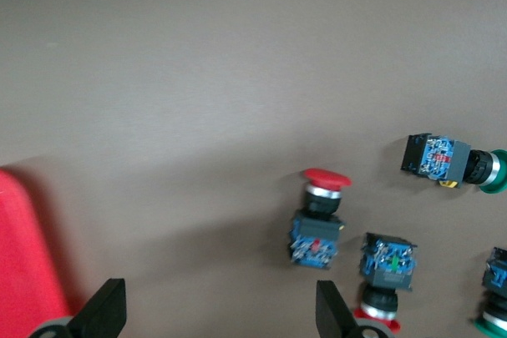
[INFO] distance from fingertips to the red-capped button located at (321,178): 5.1 in
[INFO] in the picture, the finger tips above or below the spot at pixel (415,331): above
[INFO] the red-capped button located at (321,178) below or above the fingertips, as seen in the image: above
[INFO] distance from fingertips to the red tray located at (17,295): 8.7 in
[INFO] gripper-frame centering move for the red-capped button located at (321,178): 2.9 in to the right / 1.7 in up
